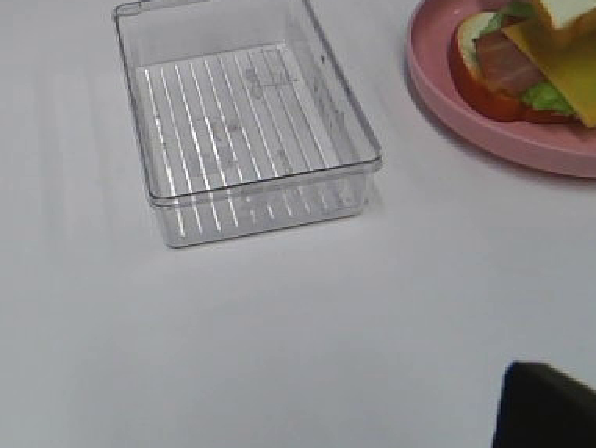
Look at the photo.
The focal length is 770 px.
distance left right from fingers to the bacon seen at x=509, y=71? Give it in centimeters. right by 21.0
